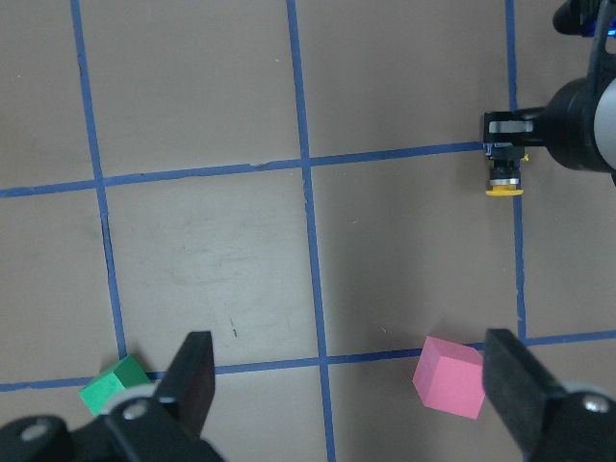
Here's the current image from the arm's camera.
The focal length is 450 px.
sideways move to the green cube at (x=125, y=374) - 0.23 meters left
L/R offset from the gripper to the pink cube at (x=448, y=374) - 0.12 meters right
Image-frame vertical shift to point the jaws at the green cube at (x=125, y=374) - down
fingertips to the green cube at (x=125, y=374) along approach axis - 0.31 meters
remaining fingertip advance to the pink cube at (x=448, y=374) - 0.28 meters
